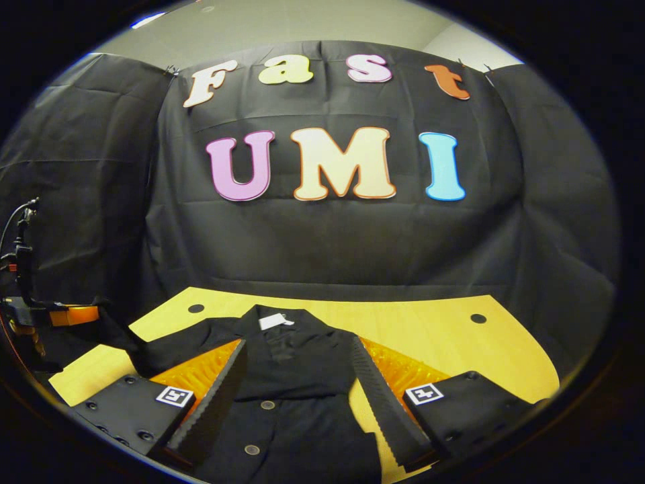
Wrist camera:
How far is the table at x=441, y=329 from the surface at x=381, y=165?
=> Going straight from the table at x=441, y=329 to the surface at x=381, y=165 covers 61.0cm.
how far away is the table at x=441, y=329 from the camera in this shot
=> Along the camera's viewing axis, the table at x=441, y=329 is 45.3cm out.
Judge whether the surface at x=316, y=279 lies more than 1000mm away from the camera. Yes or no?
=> No
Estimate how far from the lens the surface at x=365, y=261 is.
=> Looking through the camera, the surface at x=365, y=261 is about 81.3cm away.
